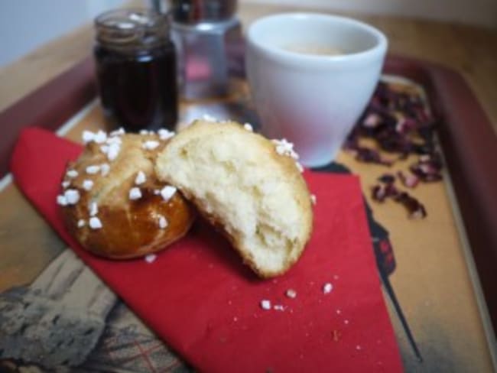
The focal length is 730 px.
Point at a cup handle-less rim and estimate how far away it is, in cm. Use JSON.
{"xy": [314, 58], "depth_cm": 42.4}
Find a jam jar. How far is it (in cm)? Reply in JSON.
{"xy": [137, 69], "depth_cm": 45.8}
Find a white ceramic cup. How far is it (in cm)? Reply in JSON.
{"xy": [313, 79], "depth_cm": 42.9}
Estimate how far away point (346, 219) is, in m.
0.41
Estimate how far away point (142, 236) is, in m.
0.37
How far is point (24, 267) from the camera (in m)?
0.38
